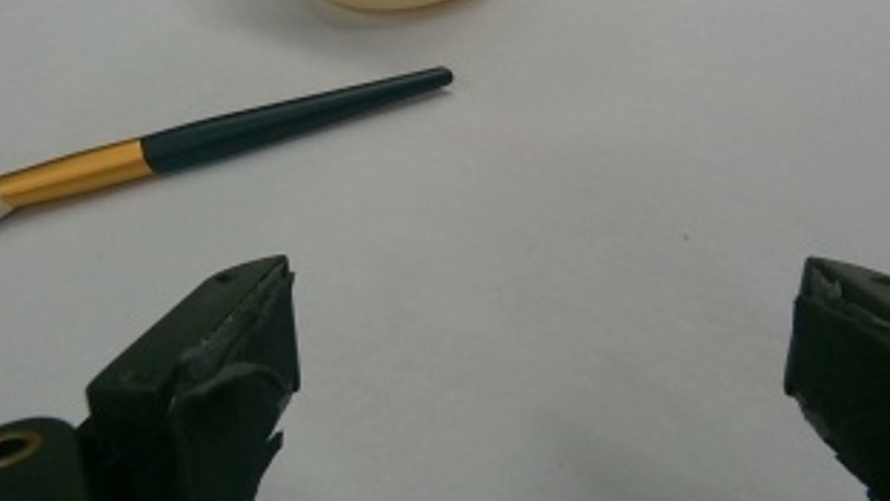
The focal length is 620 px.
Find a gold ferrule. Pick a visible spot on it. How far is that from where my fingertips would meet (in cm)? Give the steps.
Where the fingertips would meet: pixel (531, 299), depth ~ 11.2 cm
Gold ferrule: pixel (107, 167), depth ~ 20.0 cm
Ahead = object depth - fingertip depth = 20.0 - 11.2 = 8.8 cm
Right of the fingertips ~ -13.0 cm
Down from the fingertips ~ -3.7 cm
Total distance = sqrt(ahead**2 + right**2 + down**2) = sqrt(8.8**2 + (-13.0)**2 + (-3.7)**2) = 16.1 cm
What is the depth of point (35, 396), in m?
0.17
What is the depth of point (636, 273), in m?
0.17
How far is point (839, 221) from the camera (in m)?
0.17
